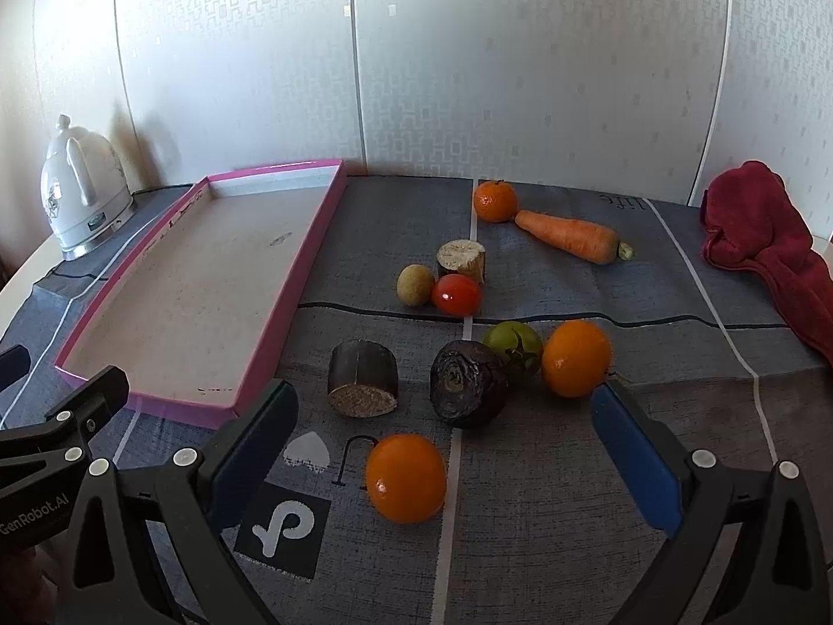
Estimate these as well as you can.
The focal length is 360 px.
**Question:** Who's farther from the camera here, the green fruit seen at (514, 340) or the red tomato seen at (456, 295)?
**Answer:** Between the green fruit seen at (514, 340) and the red tomato seen at (456, 295), the greater distance from the camera belongs to the red tomato.

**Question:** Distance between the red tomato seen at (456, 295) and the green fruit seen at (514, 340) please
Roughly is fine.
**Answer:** The segment joining the red tomato seen at (456, 295) and the green fruit seen at (514, 340) has a length of 5 centimeters.

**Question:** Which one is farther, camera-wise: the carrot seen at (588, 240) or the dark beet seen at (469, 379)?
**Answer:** In terms of distance to the camera, between the carrot seen at (588, 240) and the dark beet seen at (469, 379) the larger belongs to the carrot.

